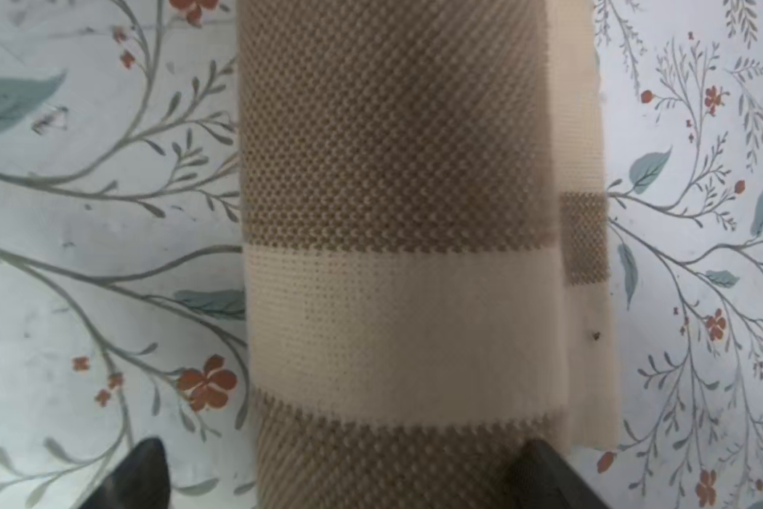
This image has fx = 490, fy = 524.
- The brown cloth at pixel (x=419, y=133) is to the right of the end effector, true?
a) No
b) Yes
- b
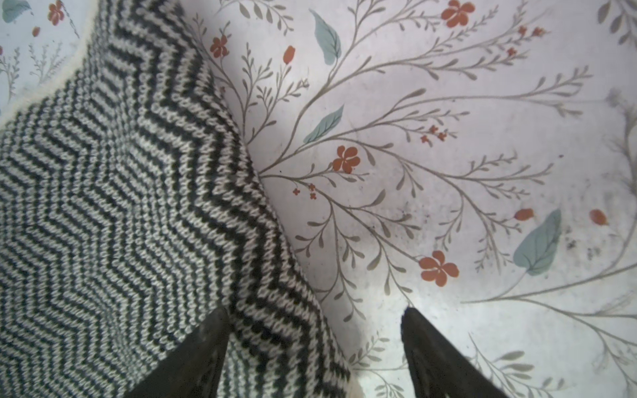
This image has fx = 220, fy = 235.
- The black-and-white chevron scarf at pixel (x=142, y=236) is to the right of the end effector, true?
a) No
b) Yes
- a
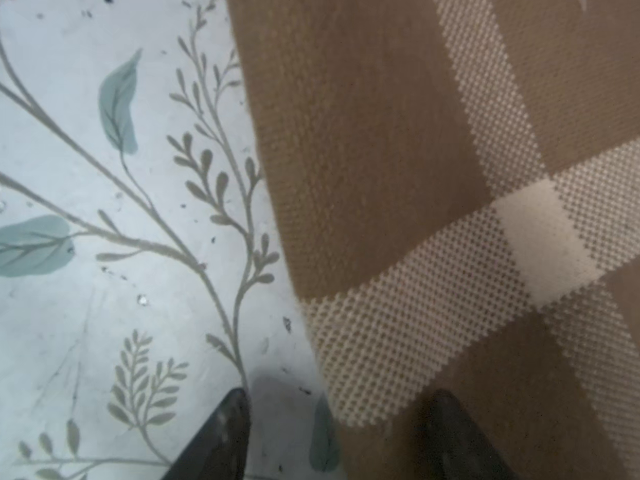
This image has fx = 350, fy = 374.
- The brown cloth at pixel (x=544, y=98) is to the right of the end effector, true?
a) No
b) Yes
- b
